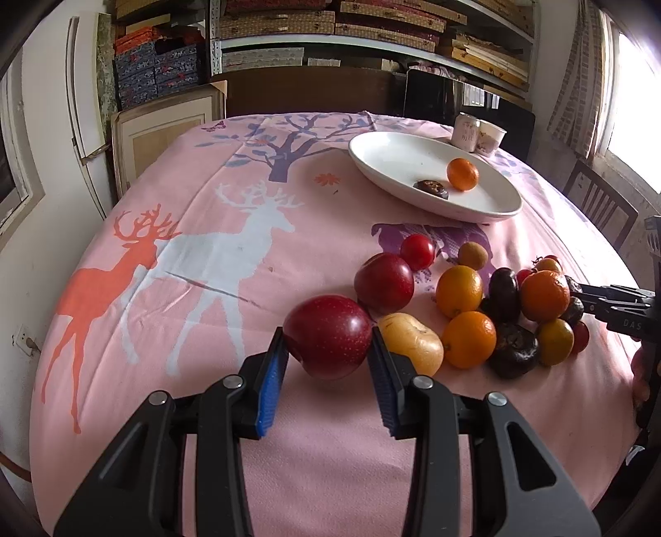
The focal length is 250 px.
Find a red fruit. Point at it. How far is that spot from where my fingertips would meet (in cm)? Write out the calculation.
Where the fingertips would meet: pixel (326, 338), depth ≈ 13.1 cm
Red fruit: pixel (326, 331), depth ≈ 10.2 cm
Ahead = object depth - fingertip depth = 10.2 - 13.1 = -2.9 cm
Right of the fingertips ≈ 0.0 cm
Down from the fingertips ≈ -1.1 cm
Straight-line distance = √(ahead² + right² + down²) = √((-2.9)² + 0.0² + (-1.1)²) = 3.1 cm
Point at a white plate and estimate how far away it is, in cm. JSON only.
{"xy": [393, 161], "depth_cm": 34.6}
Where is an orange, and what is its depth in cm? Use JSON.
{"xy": [469, 336], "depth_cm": 12.7}
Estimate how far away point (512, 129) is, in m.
1.04
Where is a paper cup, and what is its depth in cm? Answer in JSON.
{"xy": [490, 139], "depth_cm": 45.1}
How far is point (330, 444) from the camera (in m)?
0.11
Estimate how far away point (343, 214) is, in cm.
24.9
